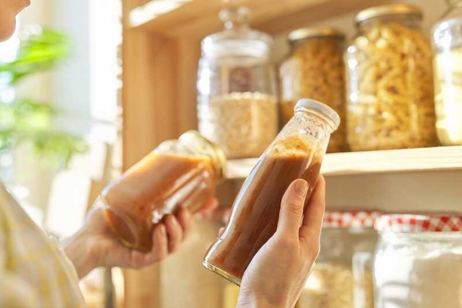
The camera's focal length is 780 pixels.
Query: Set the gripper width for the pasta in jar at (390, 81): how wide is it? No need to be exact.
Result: 110mm or so.
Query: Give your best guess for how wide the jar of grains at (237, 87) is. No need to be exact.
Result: Around 117mm, I'd say.
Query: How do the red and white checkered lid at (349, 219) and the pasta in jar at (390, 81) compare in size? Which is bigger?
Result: The pasta in jar, in real size.
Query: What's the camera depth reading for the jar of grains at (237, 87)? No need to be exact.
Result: It's about 1179mm away.
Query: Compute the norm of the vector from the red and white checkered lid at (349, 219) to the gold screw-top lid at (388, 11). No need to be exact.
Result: Roughly 285mm in a straight line.
